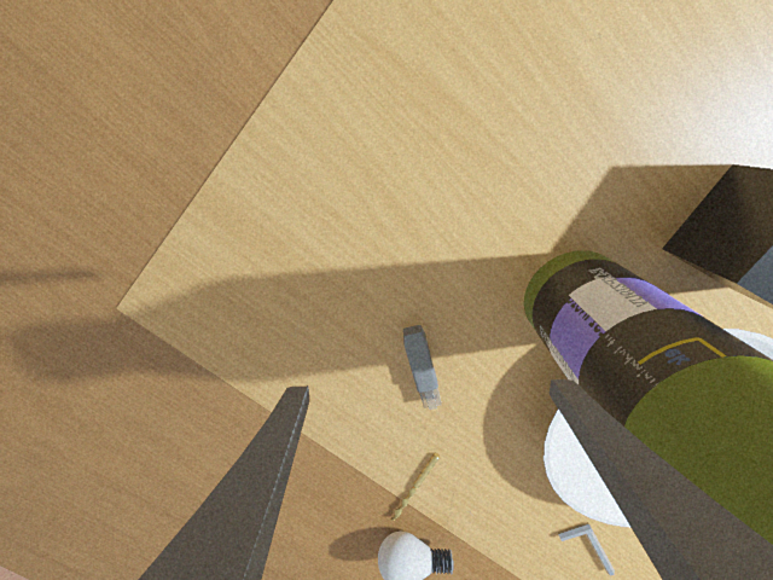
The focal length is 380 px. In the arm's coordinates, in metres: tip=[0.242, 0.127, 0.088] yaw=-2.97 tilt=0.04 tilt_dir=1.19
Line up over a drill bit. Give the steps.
Drill bit: at (417, 483)
Spot straight below the gripper: (410, 249)
Offset right in the picture ≈ 0.005 m
Offset up in the picture ≈ -0.177 m
Picture right, in the arm's axes = (cos(yaw), sin(yaw)) = (cos(-2.97), sin(-2.97)) = (-0.985, -0.171)
Picture up, in the arm's axes = (-sin(yaw), cos(yaw)) = (0.171, -0.985)
Move = offset right × picture right + offset up × picture up = 0.005 × (-0.985, -0.171) + (-0.177) × (0.171, -0.985) = (-0.035, 0.173) m
New position = tip + move = (0.242, 0.127) + (-0.035, 0.173) = (0.207, 0.300) m
Distance to move = √((-0.035)² + 0.173²) = 0.177 m
Lined up already (within 0.02 m)? 0.177 ≥ 0.02, so no
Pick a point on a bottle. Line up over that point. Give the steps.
Bottle: at (663, 376)
Spot straight below the gripper: (410, 249)
Offset right in the picture ≈ 0.075 m
Offset up in the picture ≈ -0.011 m
Picture right, in the arm's axes = (cos(yaw), sin(yaw)) = (cos(-2.97), sin(-2.97)) = (-0.985, -0.171)
Picture up, in the arm's axes = (-sin(yaw), cos(yaw)) = (0.171, -0.985)
Move = offset right × picture right + offset up × picture up = 0.075 × (-0.985, -0.171) + (-0.011) × (0.171, -0.985) = (-0.076, -0.002) m
New position = tip + move = (0.242, 0.127) + (-0.076, -0.002) = (0.166, 0.125) m
Distance to move = √((-0.076)² + (-0.002)²) = 0.076 m
Lined up already (within 0.02 m)? 0.076 ≥ 0.02, so no
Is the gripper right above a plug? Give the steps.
Plug: at (422, 366)
Spot straight below the gripper: (410, 249)
Offset right in the picture ≈ 0.006 m
Offset up in the picture ≈ -0.070 m
Picture right, in the arm's axes = (cos(yaw), sin(yaw)) = (cos(-2.97), sin(-2.97)) = (-0.985, -0.171)
Picture up, in the arm's axes = (-sin(yaw), cos(yaw)) = (0.171, -0.985)
Move = offset right × picture right + offset up × picture up = 0.006 × (-0.985, -0.171) + (-0.070) × (0.171, -0.985) = (-0.018, 0.068) m
New position = tip + move = (0.242, 0.127) + (-0.018, 0.068) = (0.224, 0.195) m
Distance to move = √((-0.018)² + 0.068²) = 0.070 m
Lined up (within 0.02 m)? 0.070 ≥ 0.02, so no
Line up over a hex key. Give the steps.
Hex key: at (593, 541)
Spot straight below the gripper: (410, 249)
Offset right in the picture ≈ 0.142 m
Offset up in the picture ≈ -0.240 m
Picture right, in the arm's axes = (cos(yaw), sin(yaw)) = (cos(-2.97), sin(-2.97)) = (-0.985, -0.171)
Picture up, in the arm's axes = (-sin(yaw), cos(yaw)) = (0.171, -0.985)
Move = offset right × picture right + offset up × picture up = 0.142 × (-0.985, -0.171) + (-0.240) × (0.171, -0.985) = (-0.181, 0.212) m
New position = tip + move = (0.242, 0.127) + (-0.181, 0.212) = (0.061, 0.339) m
Distance to move = √((-0.181)² + 0.212²) = 0.279 m
Lined up already (within 0.02 m)? 0.279 ≥ 0.02, so no
